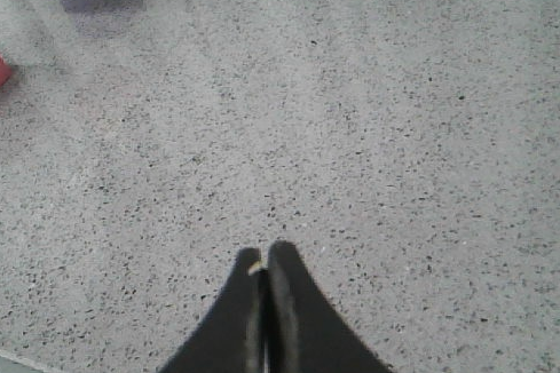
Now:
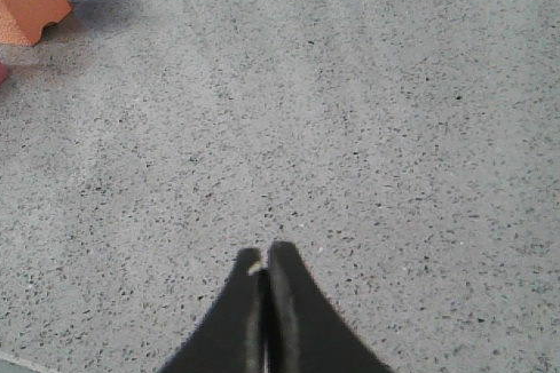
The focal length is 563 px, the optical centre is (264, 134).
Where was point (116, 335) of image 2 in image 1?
[119, 334]
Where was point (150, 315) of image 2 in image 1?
[153, 314]
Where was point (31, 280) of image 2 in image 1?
[34, 279]
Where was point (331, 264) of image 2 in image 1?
[334, 264]
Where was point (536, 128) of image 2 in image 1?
[539, 128]
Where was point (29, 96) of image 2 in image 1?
[31, 96]
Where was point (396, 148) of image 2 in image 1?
[399, 147]
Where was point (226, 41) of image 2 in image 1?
[228, 41]
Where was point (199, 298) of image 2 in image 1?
[202, 297]
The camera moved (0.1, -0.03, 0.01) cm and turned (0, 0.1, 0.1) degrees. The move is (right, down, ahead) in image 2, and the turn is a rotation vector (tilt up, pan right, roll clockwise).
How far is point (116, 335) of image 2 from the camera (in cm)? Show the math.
Match in image 1: (119, 334)
Lens distortion: small
With the camera's turn undone = (119, 334) rotated by (0, -0.1, -0.1) degrees = (118, 334)
Parallax in x = 118 − 116 = 2 px, too small to triangulate
Estimated depth ≈ 28.1 cm
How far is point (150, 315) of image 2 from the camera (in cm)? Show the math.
Match in image 1: (153, 314)
Lens distortion: small
With the camera's turn undone = (153, 314) rotated by (0, -0.1, -0.1) degrees = (152, 314)
Parallax in x = 152 − 150 = 2 px, too small to triangulate
Estimated depth ≈ 28.6 cm
